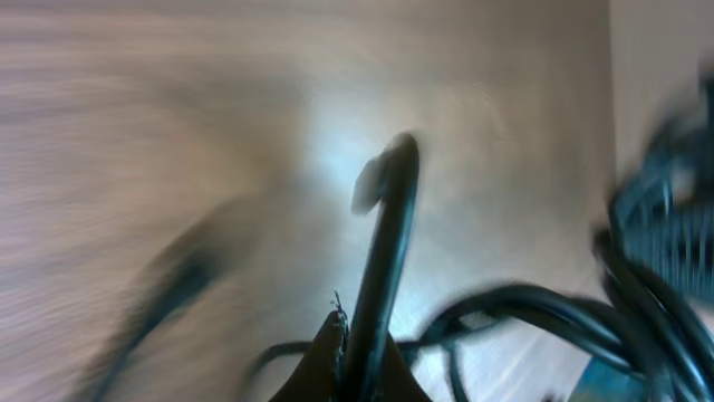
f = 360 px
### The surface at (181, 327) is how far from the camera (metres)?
about 0.182m

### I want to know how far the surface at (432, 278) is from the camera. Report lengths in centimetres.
about 32.0cm

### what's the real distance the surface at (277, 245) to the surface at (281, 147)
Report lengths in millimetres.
about 58mm

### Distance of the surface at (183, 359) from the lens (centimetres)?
about 18.3cm

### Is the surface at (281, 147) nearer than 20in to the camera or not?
yes

